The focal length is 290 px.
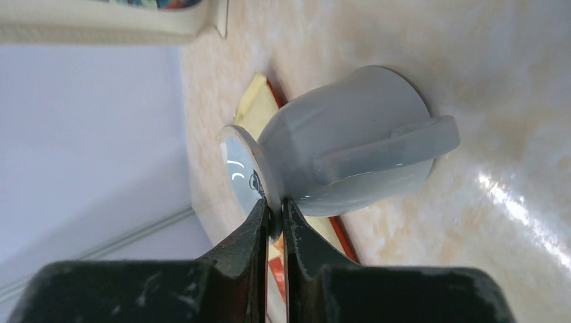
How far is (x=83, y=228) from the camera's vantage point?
31.46 inches

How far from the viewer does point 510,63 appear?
0.12m

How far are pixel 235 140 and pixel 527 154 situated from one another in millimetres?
135

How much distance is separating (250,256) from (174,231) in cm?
103.6

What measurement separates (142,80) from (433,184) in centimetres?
51.8

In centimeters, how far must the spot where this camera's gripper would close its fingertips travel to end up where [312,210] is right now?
1.9

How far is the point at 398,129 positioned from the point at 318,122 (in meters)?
0.04

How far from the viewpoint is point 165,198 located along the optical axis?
90.8 cm

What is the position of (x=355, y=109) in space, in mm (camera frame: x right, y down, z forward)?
(37, -29, 154)

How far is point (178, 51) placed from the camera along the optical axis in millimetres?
496

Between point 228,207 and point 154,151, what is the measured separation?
0.25 metres

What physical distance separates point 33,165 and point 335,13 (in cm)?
63.1

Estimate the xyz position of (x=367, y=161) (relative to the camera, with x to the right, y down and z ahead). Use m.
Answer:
(0.039, -0.001, 0.137)

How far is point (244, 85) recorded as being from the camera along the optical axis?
33.3 cm

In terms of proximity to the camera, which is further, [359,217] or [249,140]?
[359,217]

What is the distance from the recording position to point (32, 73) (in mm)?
415

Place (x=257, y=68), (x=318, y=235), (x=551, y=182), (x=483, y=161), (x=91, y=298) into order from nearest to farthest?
(x=91, y=298), (x=318, y=235), (x=551, y=182), (x=483, y=161), (x=257, y=68)

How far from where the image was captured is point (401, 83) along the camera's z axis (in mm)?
161

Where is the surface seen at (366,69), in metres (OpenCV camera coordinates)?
(0.049, -0.057, 0.177)

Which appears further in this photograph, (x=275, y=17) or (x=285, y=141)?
(x=275, y=17)

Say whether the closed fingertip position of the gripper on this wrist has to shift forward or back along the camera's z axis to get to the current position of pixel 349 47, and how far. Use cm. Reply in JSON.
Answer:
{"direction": "forward", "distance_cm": 3.8}

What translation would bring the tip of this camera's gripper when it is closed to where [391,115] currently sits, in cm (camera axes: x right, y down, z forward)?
(6.0, -4.6, 0.5)

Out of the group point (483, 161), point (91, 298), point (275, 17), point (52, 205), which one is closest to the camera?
point (91, 298)

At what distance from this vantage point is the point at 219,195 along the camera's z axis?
62.1 cm

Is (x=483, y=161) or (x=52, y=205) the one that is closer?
(x=483, y=161)

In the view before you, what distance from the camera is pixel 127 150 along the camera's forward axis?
648 mm

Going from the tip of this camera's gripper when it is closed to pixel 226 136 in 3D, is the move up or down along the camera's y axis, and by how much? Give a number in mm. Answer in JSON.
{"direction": "up", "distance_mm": 36}
